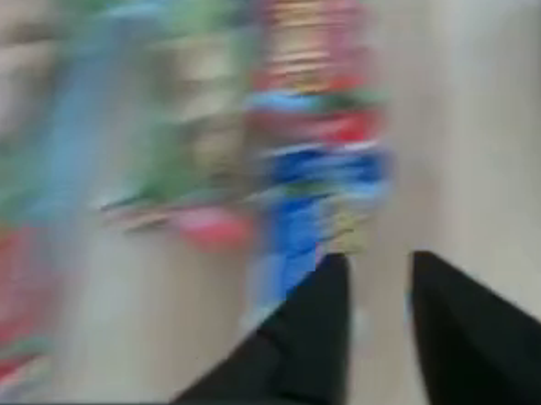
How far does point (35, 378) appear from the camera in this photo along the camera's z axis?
0.562 feet

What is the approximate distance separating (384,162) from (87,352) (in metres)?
0.10

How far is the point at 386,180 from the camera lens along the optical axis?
7.01 inches

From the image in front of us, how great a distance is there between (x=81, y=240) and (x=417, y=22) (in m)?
0.12

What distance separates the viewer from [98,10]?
17.2 centimetres

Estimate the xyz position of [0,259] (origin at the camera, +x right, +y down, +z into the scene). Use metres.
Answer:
(-0.074, 0.015, 0.171)

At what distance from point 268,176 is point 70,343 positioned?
0.07 meters

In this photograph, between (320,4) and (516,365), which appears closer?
(516,365)

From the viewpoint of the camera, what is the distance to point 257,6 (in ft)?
0.58

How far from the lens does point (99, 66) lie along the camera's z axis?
172mm

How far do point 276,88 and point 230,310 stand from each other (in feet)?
0.22

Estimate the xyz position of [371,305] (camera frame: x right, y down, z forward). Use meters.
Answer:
(0.030, 0.031, 0.178)

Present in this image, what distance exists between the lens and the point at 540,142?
0.595 ft

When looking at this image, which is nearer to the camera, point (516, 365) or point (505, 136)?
point (516, 365)

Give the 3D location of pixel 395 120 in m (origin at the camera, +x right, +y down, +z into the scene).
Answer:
(0.038, -0.025, 0.178)

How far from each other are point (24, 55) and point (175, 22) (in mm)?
43

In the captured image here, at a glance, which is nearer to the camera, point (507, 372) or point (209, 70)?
point (507, 372)

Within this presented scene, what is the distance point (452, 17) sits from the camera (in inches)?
7.08

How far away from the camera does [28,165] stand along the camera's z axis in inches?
6.70

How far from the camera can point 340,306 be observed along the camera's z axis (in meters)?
0.08
